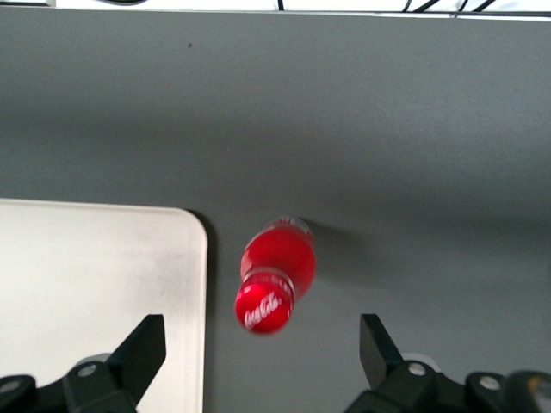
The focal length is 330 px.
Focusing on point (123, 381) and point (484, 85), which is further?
point (484, 85)

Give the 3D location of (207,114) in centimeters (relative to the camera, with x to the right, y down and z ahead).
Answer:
(-7.1, -9.1, 32.5)

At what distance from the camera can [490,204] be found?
317mm

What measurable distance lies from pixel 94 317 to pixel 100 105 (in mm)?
217

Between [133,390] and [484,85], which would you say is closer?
[133,390]

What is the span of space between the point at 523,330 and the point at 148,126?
42.1 centimetres

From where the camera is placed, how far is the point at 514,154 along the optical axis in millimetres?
314

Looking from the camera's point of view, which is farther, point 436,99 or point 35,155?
point 35,155

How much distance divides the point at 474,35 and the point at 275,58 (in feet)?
0.62

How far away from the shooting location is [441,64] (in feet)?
1.02

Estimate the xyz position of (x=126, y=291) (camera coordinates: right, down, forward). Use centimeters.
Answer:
(-15.6, 8.7, 33.8)

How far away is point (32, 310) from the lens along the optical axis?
1.129ft

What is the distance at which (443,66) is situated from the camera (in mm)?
312

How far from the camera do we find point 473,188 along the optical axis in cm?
31.7

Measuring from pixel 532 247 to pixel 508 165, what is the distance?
0.08 metres

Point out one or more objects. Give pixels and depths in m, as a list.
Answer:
- bottle (277, 274): 0.166 m

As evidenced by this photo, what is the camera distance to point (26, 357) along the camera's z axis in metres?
0.35

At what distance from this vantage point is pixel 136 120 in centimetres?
32.9
